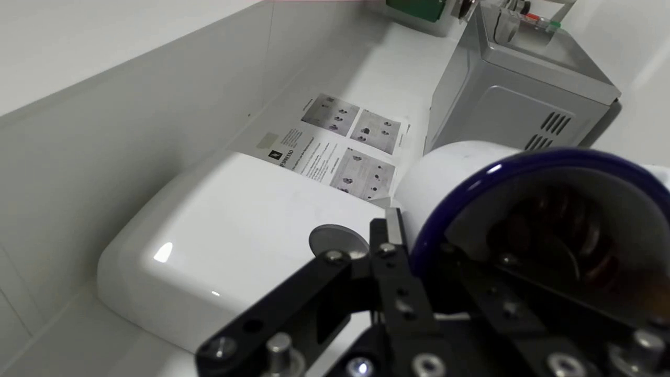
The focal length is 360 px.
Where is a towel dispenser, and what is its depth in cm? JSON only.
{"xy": [220, 251], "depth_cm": 40.6}
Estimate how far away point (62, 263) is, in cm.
40.1
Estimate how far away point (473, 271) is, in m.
0.11
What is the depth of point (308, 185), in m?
0.52
